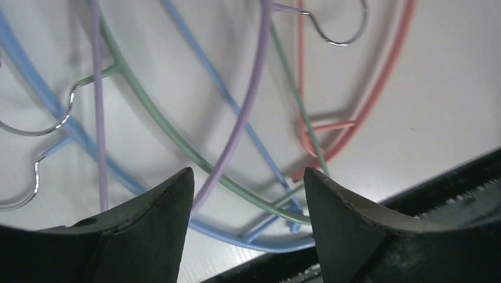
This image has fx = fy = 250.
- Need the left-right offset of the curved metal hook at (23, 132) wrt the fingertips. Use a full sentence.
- Lining my fingers up with the curved metal hook at (23, 132) takes a sideways move of 5.9 in to the left.
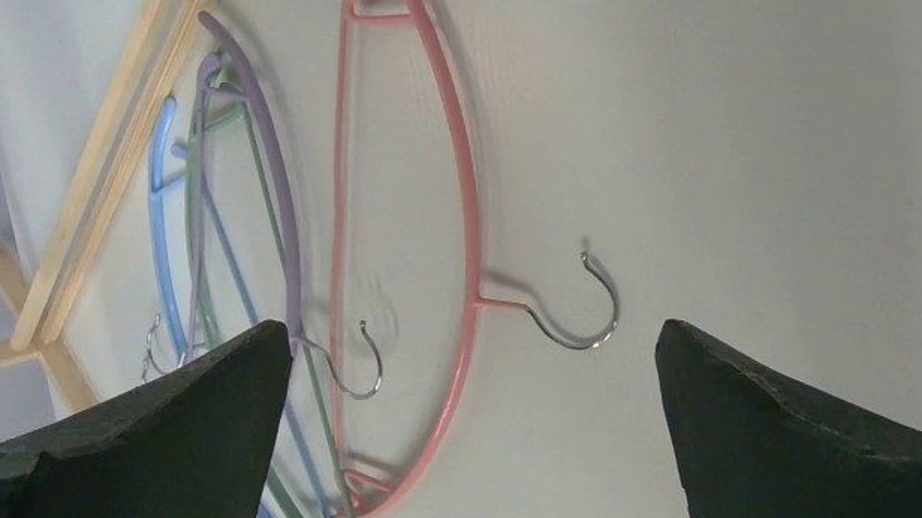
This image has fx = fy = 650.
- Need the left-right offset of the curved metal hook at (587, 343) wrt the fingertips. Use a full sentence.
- Lining my fingers up with the curved metal hook at (587, 343) takes a sideways move of 2.4 in to the right.
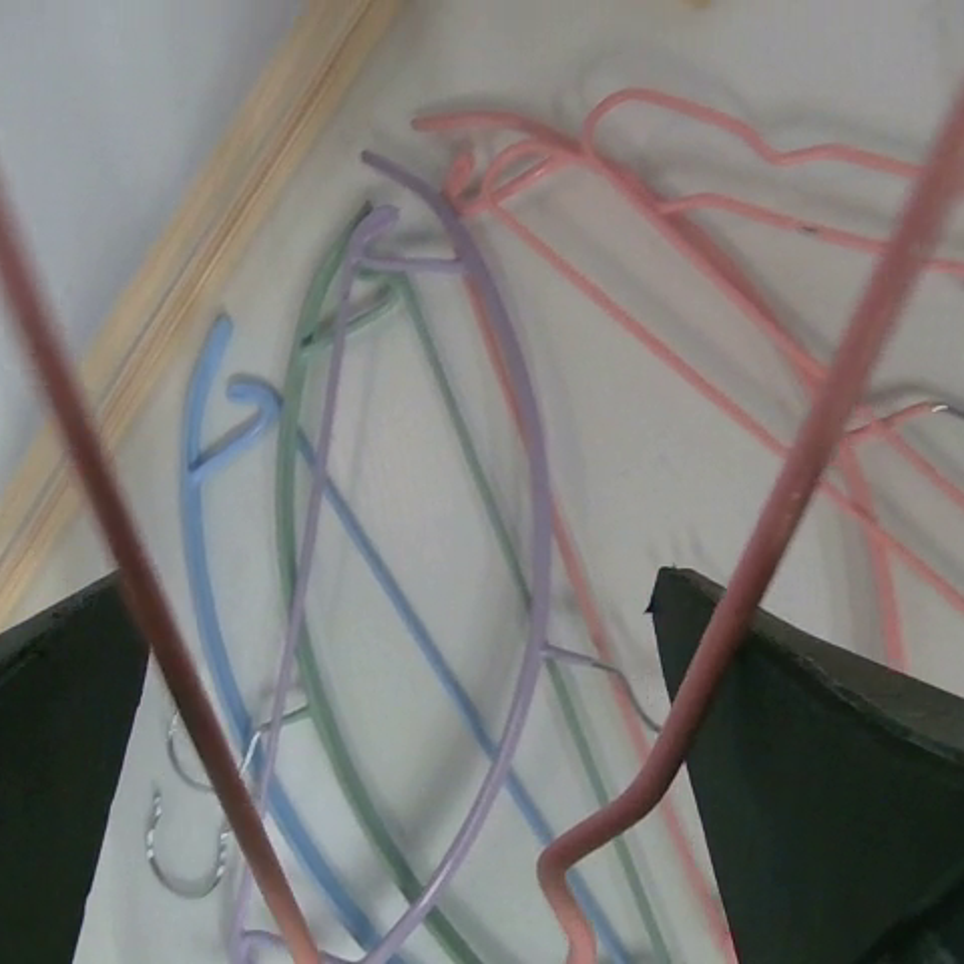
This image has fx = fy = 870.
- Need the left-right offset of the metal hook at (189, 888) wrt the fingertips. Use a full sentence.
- Lining my fingers up with the metal hook at (189, 888) takes a sideways move of 4.3 in to the left.
